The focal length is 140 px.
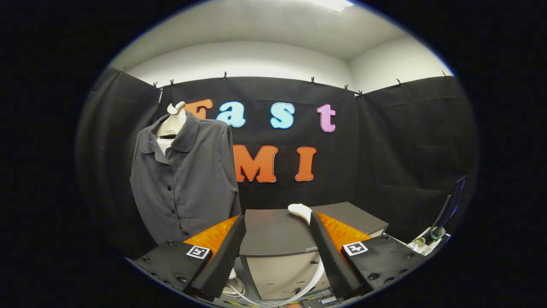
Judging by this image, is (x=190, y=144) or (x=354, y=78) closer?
(x=190, y=144)

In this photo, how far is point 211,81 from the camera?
39.37 inches

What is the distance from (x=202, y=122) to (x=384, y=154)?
1.337m

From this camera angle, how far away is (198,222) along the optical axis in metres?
0.399

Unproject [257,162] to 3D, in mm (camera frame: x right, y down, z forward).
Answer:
(-168, 30, 1151)

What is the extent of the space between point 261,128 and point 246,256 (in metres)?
1.028

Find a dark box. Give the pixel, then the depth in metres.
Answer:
(273, 233), 0.446 metres

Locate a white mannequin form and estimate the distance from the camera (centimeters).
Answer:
(173, 122), 39.1 centimeters

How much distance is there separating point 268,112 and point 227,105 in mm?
357

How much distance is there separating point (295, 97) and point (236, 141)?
2.264 ft

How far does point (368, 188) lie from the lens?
3.686ft

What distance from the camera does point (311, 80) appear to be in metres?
1.209

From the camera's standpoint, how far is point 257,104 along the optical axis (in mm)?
1102

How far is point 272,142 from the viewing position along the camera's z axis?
1.155m

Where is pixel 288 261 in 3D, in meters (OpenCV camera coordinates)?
(0.033, 0.361, 0.323)

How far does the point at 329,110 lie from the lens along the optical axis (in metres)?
1.221

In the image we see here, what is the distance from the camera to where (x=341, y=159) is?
1.276 meters

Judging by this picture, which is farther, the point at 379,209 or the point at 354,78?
the point at 354,78

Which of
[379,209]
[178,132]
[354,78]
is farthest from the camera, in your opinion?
[354,78]
